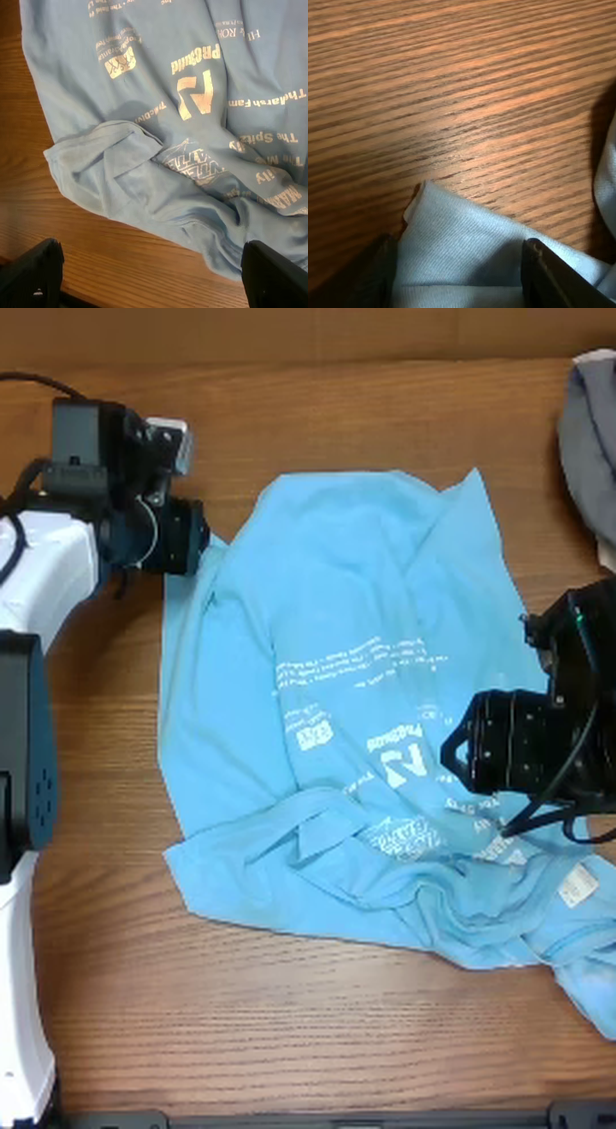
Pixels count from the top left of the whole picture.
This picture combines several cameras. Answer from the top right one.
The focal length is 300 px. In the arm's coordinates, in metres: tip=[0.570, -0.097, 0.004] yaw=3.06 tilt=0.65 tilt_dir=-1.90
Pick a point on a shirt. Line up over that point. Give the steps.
Shirt: at (469, 244)
Where the gripper would land: (455, 248)
Error right in the picture ≈ 0.005 m
Error up in the picture ≈ 0.001 m
Picture right, in the arm's axes = (cos(yaw), sin(yaw)) = (cos(3.06), sin(3.06)) = (-0.997, 0.082)
Picture up, in the arm's axes = (-sin(yaw), cos(yaw)) = (-0.082, -0.997)
Move = error right × picture right + error up × picture up = 0.005 × (-0.997, 0.082) + 0.001 × (-0.082, -0.997) = (-0.005, -0.001) m
Target = tip + move = (0.570, -0.097) + (-0.005, -0.001) = (0.565, -0.098) m
Distance to move = √((-0.005)² + (-0.001)²) = 0.005 m
Lined up before moving (within 0.02 m)? 0.005 < 0.02, so yes
